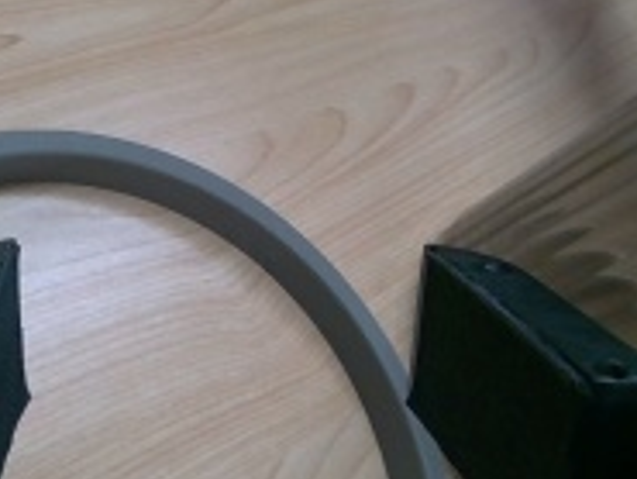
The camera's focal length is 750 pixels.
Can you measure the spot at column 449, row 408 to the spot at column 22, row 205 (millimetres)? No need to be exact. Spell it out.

one hundred forty-six millimetres

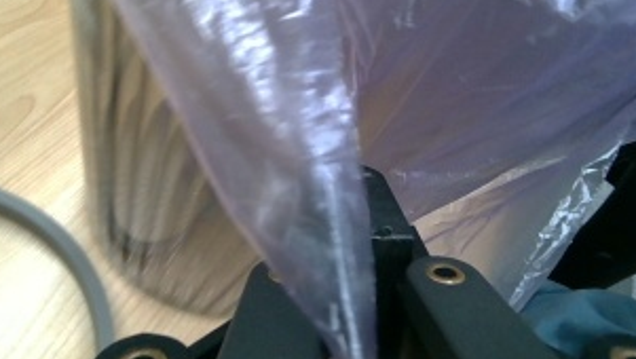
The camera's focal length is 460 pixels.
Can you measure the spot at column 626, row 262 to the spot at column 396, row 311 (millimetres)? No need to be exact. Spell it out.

four hundred seventy-six millimetres

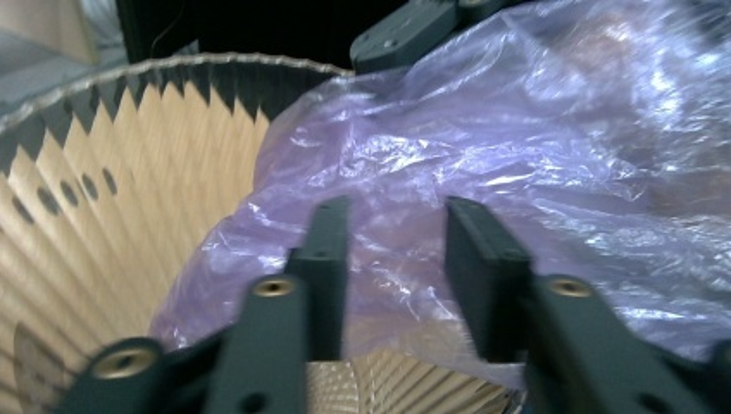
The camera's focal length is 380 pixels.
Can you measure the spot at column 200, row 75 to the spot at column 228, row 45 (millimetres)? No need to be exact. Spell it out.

one thousand three hundred ninety-three millimetres

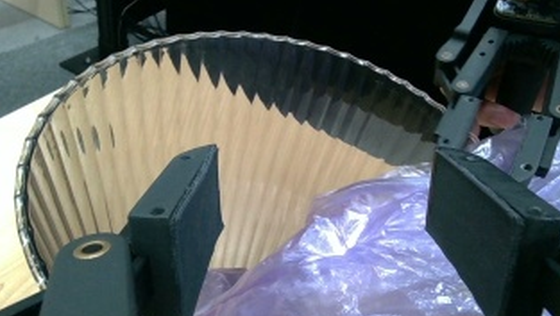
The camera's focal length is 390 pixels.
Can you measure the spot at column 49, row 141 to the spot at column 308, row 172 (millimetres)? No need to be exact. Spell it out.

one hundred sixty-six millimetres

